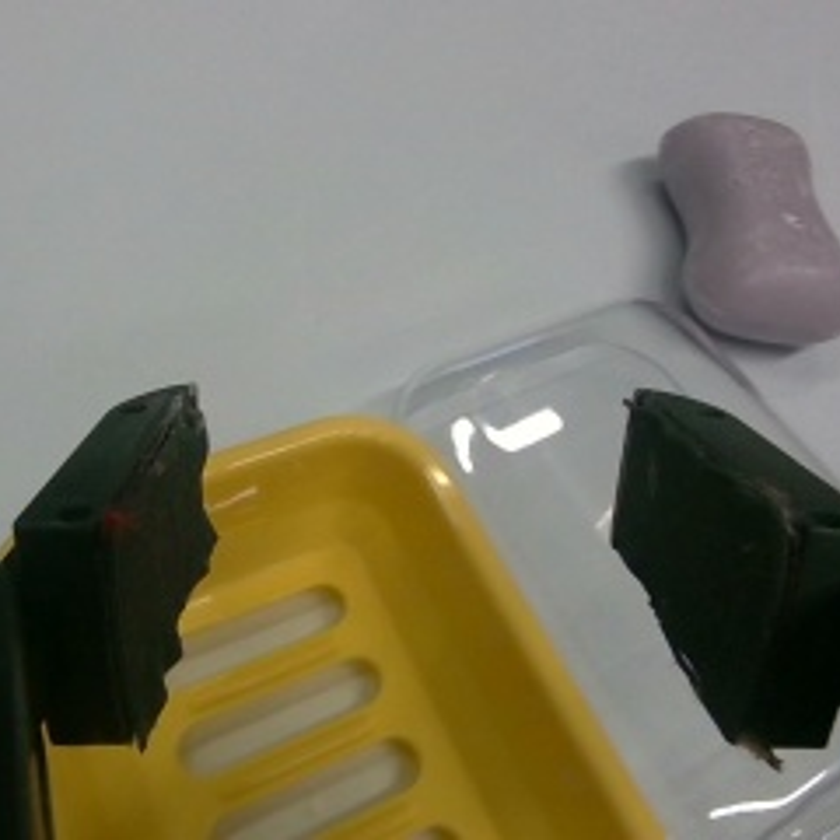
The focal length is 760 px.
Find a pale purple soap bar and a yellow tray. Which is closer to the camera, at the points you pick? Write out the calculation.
Pale purple soap bar: at (768, 271), depth ≈ 21.3 cm
Yellow tray: at (376, 715), depth ≈ 15.6 cm
Compare the depths: 15.6 < 21.3
Closer: yellow tray
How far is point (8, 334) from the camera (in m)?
0.208
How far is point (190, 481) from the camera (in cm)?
9.6
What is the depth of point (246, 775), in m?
0.149
